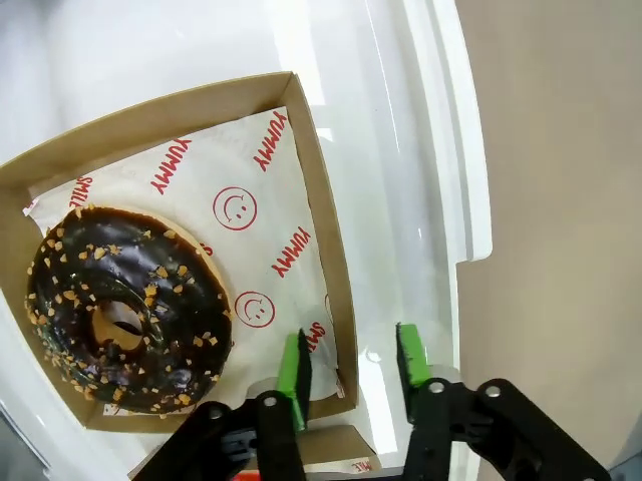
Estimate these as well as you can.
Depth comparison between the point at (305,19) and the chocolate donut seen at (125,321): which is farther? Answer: the chocolate donut seen at (125,321)
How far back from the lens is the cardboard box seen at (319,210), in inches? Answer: 5.1 inches
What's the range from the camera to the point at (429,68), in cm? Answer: 11.5 centimeters
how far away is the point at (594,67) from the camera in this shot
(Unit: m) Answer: 0.140 meters
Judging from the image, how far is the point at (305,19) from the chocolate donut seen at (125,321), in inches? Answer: 5.5 inches
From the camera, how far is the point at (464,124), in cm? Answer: 11.8 centimeters
